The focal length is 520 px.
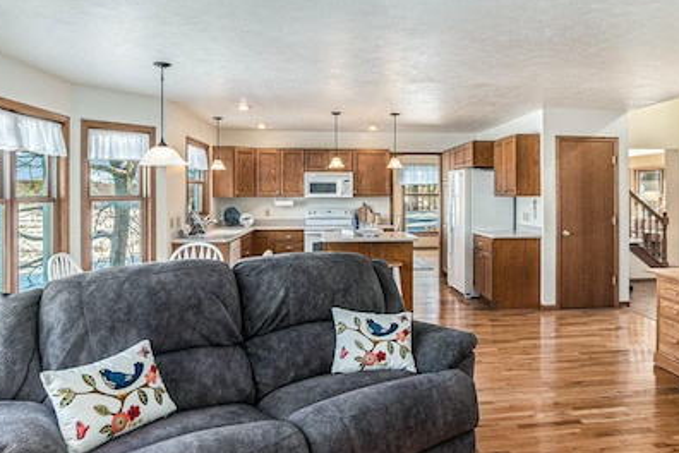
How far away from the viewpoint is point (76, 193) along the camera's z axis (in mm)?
5135

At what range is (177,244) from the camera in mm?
5926

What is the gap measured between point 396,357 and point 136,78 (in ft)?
11.6

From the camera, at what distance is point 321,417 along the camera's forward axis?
2.23 meters

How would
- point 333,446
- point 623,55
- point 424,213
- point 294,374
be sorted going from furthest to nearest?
point 424,213, point 623,55, point 294,374, point 333,446

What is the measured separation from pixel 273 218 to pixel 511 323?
4.35 m

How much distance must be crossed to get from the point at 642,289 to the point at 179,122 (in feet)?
22.7

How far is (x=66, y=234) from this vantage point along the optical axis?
5.03 m

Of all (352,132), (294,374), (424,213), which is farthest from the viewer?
(424,213)

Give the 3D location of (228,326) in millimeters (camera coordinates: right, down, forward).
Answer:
(-552, 510, 2726)

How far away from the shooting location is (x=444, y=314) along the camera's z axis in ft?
20.2

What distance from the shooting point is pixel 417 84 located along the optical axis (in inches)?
190

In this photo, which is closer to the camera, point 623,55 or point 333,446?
point 333,446

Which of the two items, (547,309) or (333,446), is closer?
(333,446)

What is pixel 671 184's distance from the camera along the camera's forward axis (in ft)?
24.6

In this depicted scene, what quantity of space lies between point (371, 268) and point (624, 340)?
317cm

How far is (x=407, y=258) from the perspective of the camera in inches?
226

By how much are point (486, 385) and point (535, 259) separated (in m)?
2.80

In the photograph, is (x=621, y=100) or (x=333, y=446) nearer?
(x=333, y=446)

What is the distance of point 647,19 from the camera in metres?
2.92

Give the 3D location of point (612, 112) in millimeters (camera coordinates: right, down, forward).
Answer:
(3439, -1430, 6119)

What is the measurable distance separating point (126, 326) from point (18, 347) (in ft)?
1.36

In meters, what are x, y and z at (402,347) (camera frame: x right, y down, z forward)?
(0.36, 0.67, 2.86)
